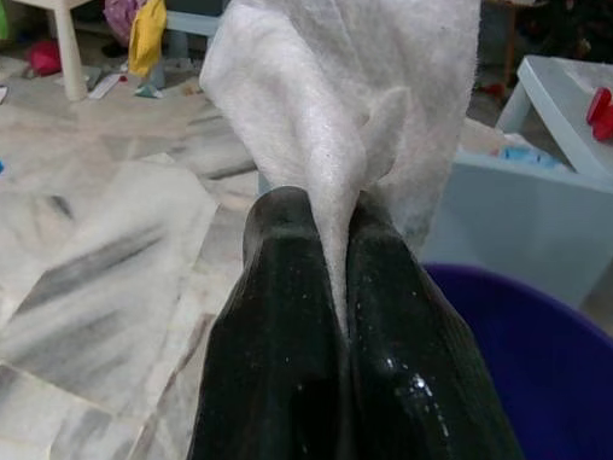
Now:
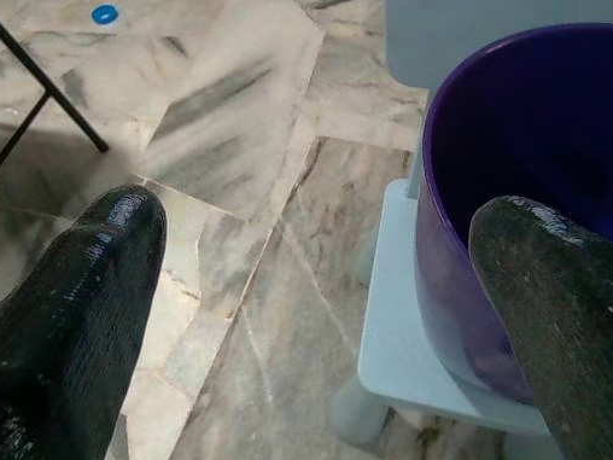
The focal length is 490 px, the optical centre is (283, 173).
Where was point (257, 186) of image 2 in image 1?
[132, 371]
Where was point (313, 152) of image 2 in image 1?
[196, 332]
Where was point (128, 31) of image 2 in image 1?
[11, 188]
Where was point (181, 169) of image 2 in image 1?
[45, 350]
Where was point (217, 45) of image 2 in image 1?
[107, 209]
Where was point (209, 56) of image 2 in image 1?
[96, 220]
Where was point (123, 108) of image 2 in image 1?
out of view
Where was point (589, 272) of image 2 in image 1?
on the gripper
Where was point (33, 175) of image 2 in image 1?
out of view
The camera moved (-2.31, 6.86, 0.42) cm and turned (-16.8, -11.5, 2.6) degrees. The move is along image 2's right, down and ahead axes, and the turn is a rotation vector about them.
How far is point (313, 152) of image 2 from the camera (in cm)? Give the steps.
Same point in image 1: (196, 332)
Lens distortion: small
Corrected for the turn = (196, 332) rotated by (16.8, 11.5, -2.6) degrees = (301, 183)
Disparity in y = 183 - 152 = 31 px
Pixels from centre = 183 - 173 = 10 px
Depth = (focal length * move down - pixels from centre * move ahead) / disparity = (490 * 6.86 - 10 * 0.42) / 31 = (3361.4 - 4.2) / 31 = 3357.2 / 31 = 108.3 cm
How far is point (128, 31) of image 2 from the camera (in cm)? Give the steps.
Same point in image 1: (11, 188)
Lens distortion: small
Corrected for the turn = (11, 188) rotated by (16.8, 11.5, -2.6) degrees = (120, 56)
Disparity in y = 56 - 31 = 25 px
Pixels from centre = 56 - 173 = -117 px
Depth = (focal length * move down - pixels from centre * move ahead) / disparity = (490 * 6.86 - (-117) * 0.42) / 25 = (3361.4 - (-49.14)) / 25 = 3410.54 / 25 = 136.4 cm
